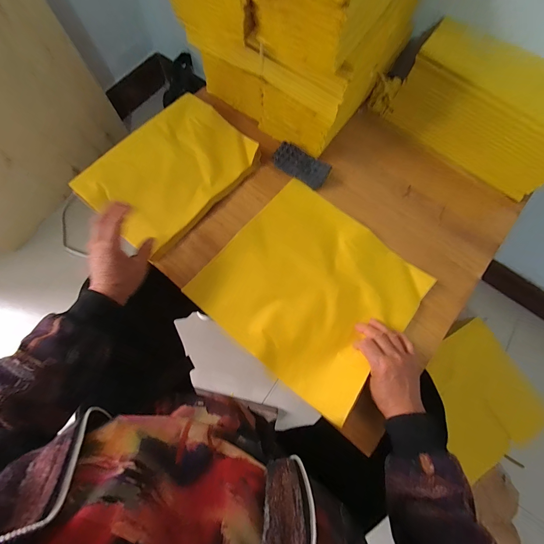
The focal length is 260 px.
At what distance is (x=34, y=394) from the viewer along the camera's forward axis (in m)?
0.283

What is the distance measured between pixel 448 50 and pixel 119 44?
41.30 inches

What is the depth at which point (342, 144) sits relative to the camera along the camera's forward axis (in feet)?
1.717

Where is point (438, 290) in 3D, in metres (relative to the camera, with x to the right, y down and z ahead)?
(0.292, 0.033, 0.458)

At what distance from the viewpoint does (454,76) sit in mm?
477

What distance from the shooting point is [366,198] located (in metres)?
0.502

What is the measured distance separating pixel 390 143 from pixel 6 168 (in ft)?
3.349

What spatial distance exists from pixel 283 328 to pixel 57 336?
29.6 cm

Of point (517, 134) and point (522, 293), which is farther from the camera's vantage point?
point (522, 293)

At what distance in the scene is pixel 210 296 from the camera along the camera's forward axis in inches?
16.73

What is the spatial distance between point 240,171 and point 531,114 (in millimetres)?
517

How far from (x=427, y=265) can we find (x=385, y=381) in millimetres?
240

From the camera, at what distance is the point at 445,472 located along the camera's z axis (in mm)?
287

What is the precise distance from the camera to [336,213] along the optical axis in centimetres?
46.9

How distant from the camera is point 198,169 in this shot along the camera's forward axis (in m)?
0.490

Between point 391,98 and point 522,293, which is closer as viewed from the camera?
point 391,98

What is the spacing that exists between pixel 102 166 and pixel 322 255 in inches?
16.87

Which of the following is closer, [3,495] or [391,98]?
[3,495]

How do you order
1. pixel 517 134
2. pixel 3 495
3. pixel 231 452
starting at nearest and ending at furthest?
pixel 3 495 → pixel 231 452 → pixel 517 134

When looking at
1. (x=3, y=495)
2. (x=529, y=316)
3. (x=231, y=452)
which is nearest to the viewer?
(x=3, y=495)

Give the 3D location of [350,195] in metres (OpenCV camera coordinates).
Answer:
(0.151, -0.147, 0.501)

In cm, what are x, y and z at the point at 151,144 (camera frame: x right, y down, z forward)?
(-23.1, -24.4, 49.9)

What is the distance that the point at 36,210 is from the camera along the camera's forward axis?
0.900 metres
